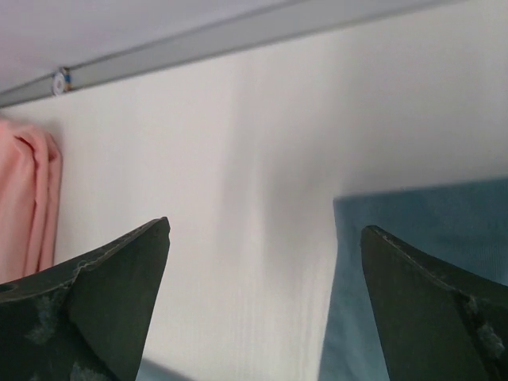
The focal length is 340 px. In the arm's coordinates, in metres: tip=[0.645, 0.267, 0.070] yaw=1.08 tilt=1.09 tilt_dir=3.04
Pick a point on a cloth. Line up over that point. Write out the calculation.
Cloth: at (0, 168)
Spot straight below the gripper: (310, 228)
Gap right in the image ≈ -0.363 m
Gap up in the image ≈ 0.059 m
Image right, in the arm's axes = (cos(yaw), sin(yaw)) = (cos(1.08), sin(1.08)) = (0.471, 0.882)
Image up, in the arm's axes = (-sin(yaw), cos(yaw)) = (-0.882, 0.471)
Move = gap right × image right + gap up × image up = -0.363 × (0.471, 0.882) + 0.059 × (-0.882, 0.471) = (-0.223, -0.292) m
Target = tip + move = (0.645, 0.267) + (-0.223, -0.292) = (0.422, -0.025) m
Length of the move = √((-0.223)² + (-0.292)²) = 0.367 m
Lined up to begin with (within 0.02 m)? 0.367 ≥ 0.02, so no
